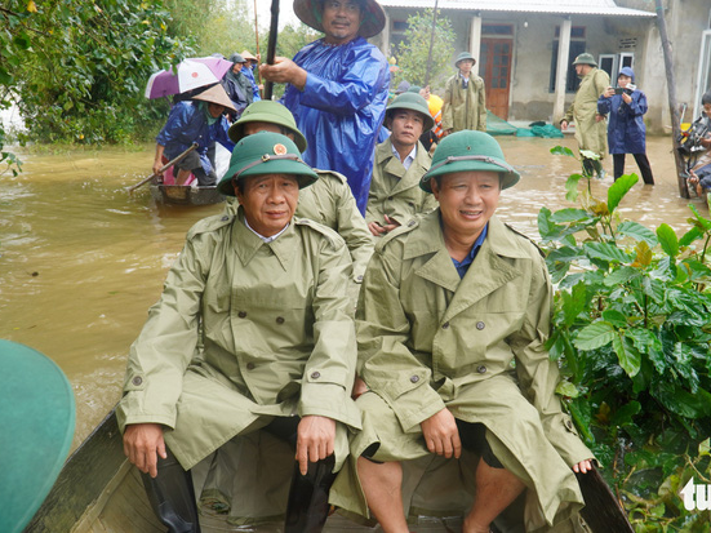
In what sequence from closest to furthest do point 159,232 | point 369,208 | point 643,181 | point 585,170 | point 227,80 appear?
point 585,170, point 369,208, point 159,232, point 227,80, point 643,181

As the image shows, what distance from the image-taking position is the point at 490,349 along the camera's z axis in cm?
247

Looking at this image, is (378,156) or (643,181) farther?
(643,181)

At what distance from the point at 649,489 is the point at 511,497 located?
65 centimetres

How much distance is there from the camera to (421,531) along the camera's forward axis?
8.54 feet

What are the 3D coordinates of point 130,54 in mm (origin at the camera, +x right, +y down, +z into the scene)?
(-1520, -1432, 4535)

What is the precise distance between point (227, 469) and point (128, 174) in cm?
908

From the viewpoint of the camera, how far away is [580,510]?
229 centimetres

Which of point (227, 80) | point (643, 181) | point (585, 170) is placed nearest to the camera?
point (585, 170)

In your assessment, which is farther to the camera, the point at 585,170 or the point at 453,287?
the point at 585,170

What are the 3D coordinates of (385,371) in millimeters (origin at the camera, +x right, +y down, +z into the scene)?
(105, 370, 2384)

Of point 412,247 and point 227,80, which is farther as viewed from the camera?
point 227,80

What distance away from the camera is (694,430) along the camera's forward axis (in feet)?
8.88

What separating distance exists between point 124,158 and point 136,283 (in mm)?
8465

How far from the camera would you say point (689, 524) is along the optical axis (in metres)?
2.28

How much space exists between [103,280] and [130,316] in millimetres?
963

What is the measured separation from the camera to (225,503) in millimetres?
2622

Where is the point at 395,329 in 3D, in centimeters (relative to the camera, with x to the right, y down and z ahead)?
(15, 23, 249)

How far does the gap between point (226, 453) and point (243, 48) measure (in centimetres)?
1791

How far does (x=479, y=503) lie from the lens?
236 cm

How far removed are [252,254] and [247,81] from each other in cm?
732

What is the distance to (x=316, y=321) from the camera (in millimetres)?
2475

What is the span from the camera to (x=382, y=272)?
250cm
